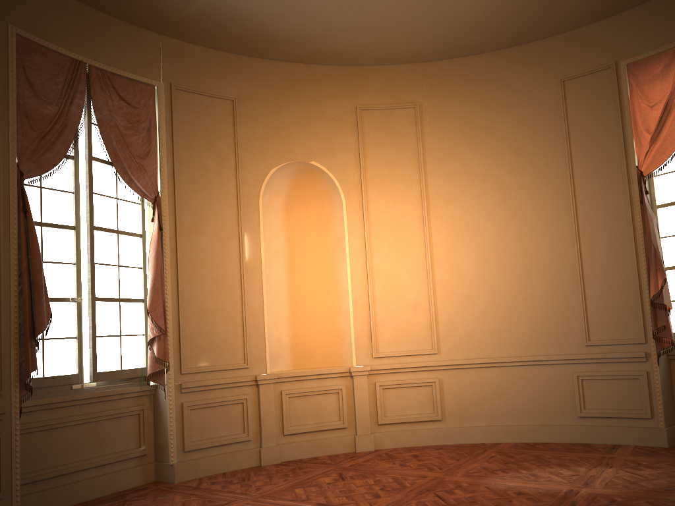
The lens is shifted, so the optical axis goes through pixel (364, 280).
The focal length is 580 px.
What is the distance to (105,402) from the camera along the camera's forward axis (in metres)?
5.11

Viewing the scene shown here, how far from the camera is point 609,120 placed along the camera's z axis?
588 cm

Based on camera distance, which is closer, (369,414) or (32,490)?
(32,490)

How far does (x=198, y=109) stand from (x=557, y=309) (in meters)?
4.20

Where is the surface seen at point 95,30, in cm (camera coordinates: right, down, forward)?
(-238, -221, 518)

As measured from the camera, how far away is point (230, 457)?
563 centimetres

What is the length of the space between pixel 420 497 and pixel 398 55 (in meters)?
4.60

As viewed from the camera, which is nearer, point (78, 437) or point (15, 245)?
point (15, 245)

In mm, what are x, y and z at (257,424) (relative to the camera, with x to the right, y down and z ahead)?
(-1072, 1448, 5850)

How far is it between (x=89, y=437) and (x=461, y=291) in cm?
387

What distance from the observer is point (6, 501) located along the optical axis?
13.5 ft

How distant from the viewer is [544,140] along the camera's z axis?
6224 millimetres

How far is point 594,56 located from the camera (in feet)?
19.7

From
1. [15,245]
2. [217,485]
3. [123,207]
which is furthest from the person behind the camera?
[123,207]

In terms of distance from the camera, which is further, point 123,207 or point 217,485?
point 123,207

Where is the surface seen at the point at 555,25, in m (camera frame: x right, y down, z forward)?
(1.96, -2.62, 6.02)

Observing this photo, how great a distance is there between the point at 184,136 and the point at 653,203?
469 cm

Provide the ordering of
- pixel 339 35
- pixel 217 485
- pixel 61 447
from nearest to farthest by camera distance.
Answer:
1. pixel 61 447
2. pixel 217 485
3. pixel 339 35

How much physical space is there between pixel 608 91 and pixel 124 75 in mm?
4692

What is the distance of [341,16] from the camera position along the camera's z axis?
5.58m

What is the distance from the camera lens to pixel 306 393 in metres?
6.09

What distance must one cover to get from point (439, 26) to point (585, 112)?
174 centimetres

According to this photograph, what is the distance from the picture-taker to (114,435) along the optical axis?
16.9 ft
